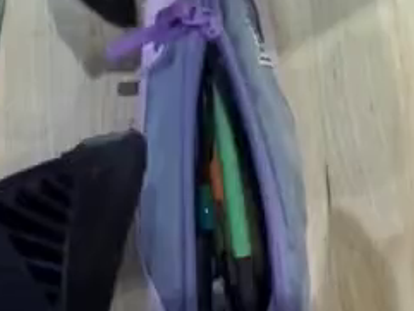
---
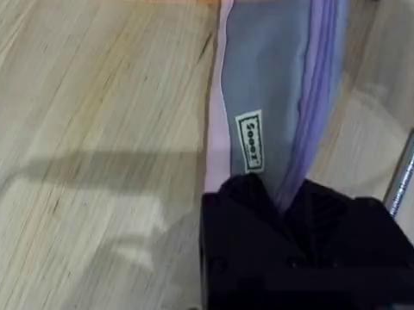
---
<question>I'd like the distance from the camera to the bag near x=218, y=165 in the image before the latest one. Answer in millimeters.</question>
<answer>296 mm</answer>
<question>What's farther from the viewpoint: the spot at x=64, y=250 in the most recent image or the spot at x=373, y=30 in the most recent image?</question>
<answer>the spot at x=373, y=30 in the most recent image</answer>
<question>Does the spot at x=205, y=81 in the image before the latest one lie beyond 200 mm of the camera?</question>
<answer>yes</answer>
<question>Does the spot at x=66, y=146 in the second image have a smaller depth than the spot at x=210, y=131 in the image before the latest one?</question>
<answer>yes</answer>
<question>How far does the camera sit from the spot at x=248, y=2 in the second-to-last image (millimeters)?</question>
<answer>324 mm</answer>
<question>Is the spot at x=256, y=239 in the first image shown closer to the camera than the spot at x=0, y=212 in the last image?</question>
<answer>no</answer>
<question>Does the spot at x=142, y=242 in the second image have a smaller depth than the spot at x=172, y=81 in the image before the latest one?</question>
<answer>yes</answer>
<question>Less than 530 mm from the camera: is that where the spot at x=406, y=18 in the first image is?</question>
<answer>yes</answer>
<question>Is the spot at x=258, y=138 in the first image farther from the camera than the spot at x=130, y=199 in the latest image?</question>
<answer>yes</answer>
